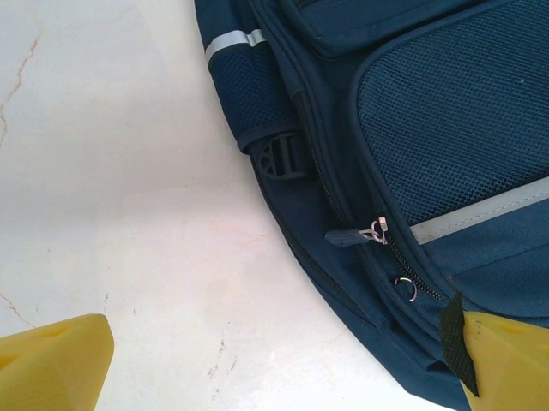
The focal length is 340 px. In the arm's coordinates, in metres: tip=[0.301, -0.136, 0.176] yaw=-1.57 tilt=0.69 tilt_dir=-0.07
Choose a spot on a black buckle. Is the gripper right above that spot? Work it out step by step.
Black buckle: at (285, 160)
Going straight down, the gripper lands at: (270, 298)
Offset right in the image: about 0.010 m
Offset up in the image: about 0.094 m
Image right, in the arm's axes = (cos(yaw), sin(yaw)) = (cos(-1.57), sin(-1.57)) = (0.001, -1.000)
Image up, in the arm's axes = (-sin(yaw), cos(yaw)) = (1.000, 0.001)
Move = offset right * image right + offset up * image up = 0.010 * (0.001, -1.000) + 0.094 * (1.000, 0.001) = (0.094, -0.010) m
Goal = tip + move = (0.301, -0.136) + (0.094, -0.010) = (0.395, -0.146) m
Length of the move = sqrt(0.094^2 + (-0.010)^2) = 0.095 m
Lined up (within 0.02 m)? 0.095 >= 0.02, so no
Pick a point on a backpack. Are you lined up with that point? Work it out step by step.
Backpack: at (389, 119)
Going straight down, the gripper lands at: (270, 298)
Offset right in the image: about 0.063 m
Offset up in the image: about 0.096 m
Image right, in the arm's axes = (cos(yaw), sin(yaw)) = (cos(-1.57), sin(-1.57)) = (0.001, -1.000)
Image up, in the arm's axes = (-sin(yaw), cos(yaw)) = (1.000, 0.001)
Move = offset right * image right + offset up * image up = 0.063 * (0.001, -1.000) + 0.096 * (1.000, 0.001) = (0.096, -0.063) m
Goal = tip + move = (0.301, -0.136) + (0.096, -0.063) = (0.397, -0.199) m
Length of the move = sqrt(0.096^2 + (-0.063)^2) = 0.115 m
Lined up (within 0.02 m)? 0.115 >= 0.02, so no
